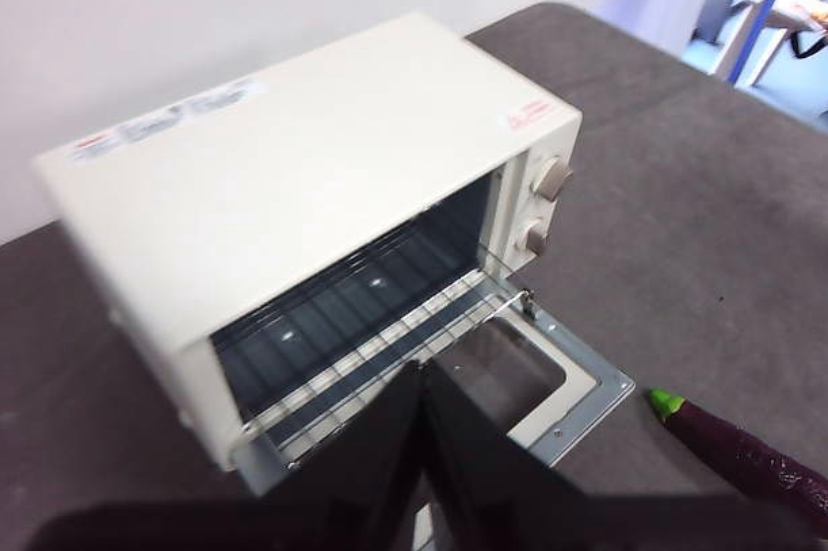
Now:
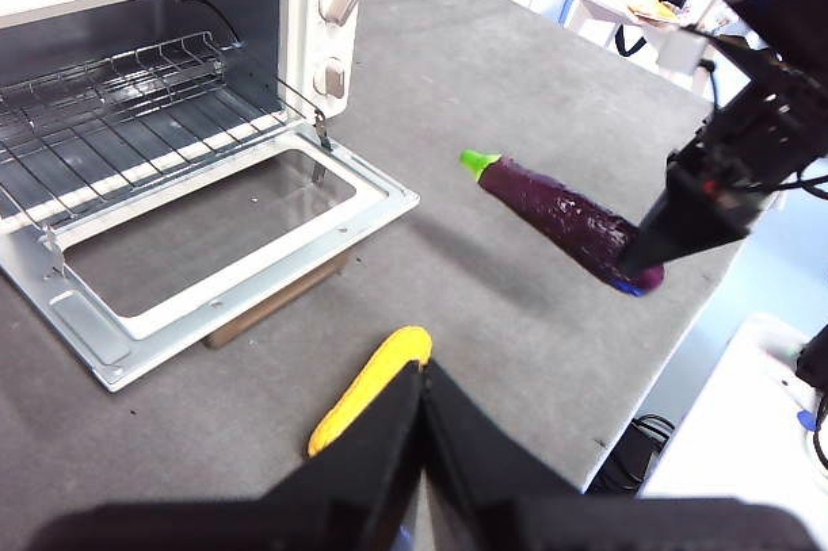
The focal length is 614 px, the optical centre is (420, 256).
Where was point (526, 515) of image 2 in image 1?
on the gripper
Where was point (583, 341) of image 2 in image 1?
out of view
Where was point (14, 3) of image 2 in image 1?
[273, 283]
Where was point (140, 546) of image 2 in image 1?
on the gripper
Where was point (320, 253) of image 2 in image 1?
hidden
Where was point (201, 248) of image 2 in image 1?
hidden
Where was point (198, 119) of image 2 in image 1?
[397, 274]
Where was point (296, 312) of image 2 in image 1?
hidden
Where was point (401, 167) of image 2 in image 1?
[600, 315]
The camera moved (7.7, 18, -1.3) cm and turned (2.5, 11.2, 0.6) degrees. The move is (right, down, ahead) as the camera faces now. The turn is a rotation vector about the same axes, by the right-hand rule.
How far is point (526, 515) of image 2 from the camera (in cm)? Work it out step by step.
Same point in image 1: it moves with the camera, so can't triangulate
Estimated depth ≈ 5.5 cm
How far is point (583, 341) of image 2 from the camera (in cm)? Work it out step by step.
Same point in image 1: out of view, so can't triangulate
Estimated depth ≈ 52.3 cm
